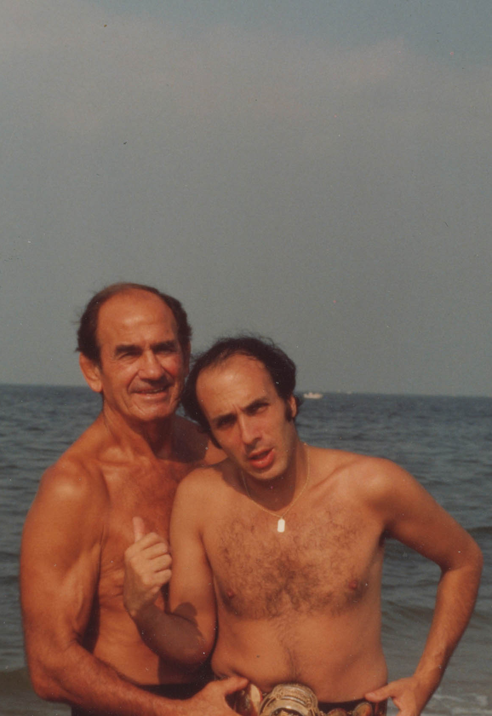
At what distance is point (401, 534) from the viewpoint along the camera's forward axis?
11.1ft

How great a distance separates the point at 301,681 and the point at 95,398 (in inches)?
2219

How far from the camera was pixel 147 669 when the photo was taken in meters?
3.59

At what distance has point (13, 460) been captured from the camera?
828 inches

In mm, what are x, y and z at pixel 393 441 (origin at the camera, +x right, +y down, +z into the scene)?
(4258, 2398, 29907)

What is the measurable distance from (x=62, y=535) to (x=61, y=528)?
0.02 metres

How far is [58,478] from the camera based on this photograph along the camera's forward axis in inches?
141

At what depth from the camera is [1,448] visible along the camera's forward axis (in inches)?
920

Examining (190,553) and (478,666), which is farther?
(478,666)

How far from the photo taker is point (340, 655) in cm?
326

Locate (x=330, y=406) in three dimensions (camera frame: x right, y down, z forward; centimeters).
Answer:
(447, 255, 5482)

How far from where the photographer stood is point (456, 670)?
933 centimetres

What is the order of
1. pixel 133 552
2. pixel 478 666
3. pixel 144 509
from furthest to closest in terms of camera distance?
pixel 478 666 > pixel 144 509 > pixel 133 552

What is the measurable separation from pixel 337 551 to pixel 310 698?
46cm

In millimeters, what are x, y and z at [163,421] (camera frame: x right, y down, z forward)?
(-303, 233, 3825)

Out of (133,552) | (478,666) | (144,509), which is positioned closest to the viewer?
(133,552)

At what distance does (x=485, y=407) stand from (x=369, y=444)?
43.1 meters

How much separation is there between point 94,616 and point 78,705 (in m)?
0.32

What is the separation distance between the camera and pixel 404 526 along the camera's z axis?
11.1 ft

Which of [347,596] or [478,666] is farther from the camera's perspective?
[478,666]

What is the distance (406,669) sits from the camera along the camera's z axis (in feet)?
31.7

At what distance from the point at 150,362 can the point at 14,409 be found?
3858cm
